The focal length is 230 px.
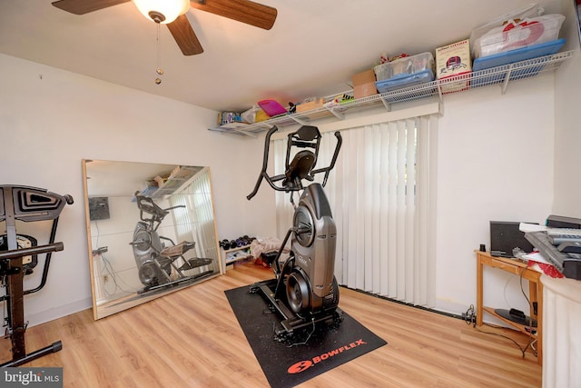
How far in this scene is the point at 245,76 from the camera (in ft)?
8.22

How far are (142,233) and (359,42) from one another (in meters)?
3.10

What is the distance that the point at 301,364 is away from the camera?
158cm

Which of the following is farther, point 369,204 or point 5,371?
point 369,204

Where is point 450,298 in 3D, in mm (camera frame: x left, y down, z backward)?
(-1563, 1018, -2205)

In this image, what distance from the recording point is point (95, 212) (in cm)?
245

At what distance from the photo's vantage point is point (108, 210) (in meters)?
2.53

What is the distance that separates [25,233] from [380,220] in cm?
352

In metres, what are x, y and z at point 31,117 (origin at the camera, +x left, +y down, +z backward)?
(2.48, -0.73, -2.16)

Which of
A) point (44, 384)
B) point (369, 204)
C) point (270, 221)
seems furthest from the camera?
point (270, 221)

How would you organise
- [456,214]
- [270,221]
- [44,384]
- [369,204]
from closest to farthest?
1. [44,384]
2. [456,214]
3. [369,204]
4. [270,221]

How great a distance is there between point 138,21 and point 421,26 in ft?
7.03

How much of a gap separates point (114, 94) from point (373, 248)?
138 inches

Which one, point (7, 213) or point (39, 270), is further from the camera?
point (39, 270)

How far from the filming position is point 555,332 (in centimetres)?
74

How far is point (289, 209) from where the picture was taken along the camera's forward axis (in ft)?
11.1

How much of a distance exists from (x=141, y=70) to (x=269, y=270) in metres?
2.97

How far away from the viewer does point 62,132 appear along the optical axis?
233 centimetres

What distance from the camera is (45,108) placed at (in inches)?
88.1

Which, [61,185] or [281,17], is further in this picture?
[61,185]

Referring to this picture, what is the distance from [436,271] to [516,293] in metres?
0.58

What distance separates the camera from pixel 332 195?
2.91 meters

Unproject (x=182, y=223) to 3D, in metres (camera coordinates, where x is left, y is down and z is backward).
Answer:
(1.48, 0.41, -3.11)
